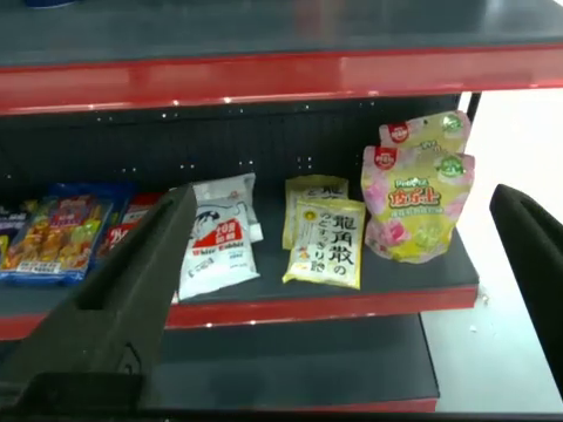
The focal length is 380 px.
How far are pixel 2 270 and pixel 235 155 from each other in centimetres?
45.1

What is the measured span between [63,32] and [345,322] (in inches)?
34.01

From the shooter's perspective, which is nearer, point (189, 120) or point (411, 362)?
point (189, 120)

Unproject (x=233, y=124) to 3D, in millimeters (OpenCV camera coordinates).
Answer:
(-90, -167, 767)

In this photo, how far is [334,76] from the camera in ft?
1.12

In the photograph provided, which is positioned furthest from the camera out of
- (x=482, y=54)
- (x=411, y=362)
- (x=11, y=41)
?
(x=411, y=362)

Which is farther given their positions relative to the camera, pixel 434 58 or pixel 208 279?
pixel 208 279

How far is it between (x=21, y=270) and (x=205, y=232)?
313 millimetres

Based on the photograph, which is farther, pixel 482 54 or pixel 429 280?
pixel 429 280

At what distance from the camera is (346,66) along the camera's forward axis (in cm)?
33.8

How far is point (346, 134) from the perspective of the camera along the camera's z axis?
78.5 centimetres

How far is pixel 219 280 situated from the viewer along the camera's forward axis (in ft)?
2.17

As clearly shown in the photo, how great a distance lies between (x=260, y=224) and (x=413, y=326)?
52.7 centimetres

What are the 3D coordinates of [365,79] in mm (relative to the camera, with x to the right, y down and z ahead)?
(76, -118, 343)

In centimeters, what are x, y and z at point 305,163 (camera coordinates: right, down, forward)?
(5.4, -10.0, 82.7)

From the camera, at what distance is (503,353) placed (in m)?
1.00

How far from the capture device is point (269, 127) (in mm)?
774

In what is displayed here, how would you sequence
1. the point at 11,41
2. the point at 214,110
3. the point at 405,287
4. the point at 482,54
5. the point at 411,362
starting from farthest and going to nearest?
the point at 411,362 → the point at 214,110 → the point at 405,287 → the point at 11,41 → the point at 482,54

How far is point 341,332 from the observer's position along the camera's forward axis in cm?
100.0

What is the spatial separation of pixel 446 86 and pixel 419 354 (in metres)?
0.79

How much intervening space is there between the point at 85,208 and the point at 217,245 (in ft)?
0.95

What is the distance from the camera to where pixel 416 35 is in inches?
13.61

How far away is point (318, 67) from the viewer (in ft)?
1.11
